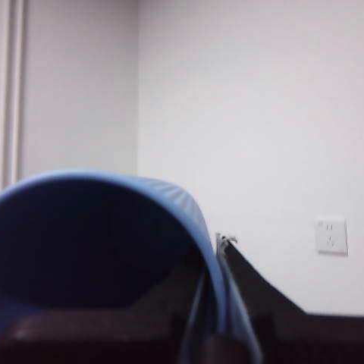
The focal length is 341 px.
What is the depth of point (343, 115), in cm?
95.7
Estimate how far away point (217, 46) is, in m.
1.16
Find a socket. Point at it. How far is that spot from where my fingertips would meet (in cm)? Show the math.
Where the fingertips would meet: at (216, 246), depth ≈ 13.4 cm
Socket: at (331, 237), depth ≈ 96.0 cm
Forward = object depth − fingertip depth = 96.0 − 13.4 = 82.6 cm
Right of the fingertips ≈ 32.0 cm
Down from the fingertips ≈ 13.2 cm
Straight-line distance = √(forward² + right² + down²) = √(82.6² + 32.0² + 13.2²) = 89.6 cm
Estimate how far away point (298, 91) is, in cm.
102.6
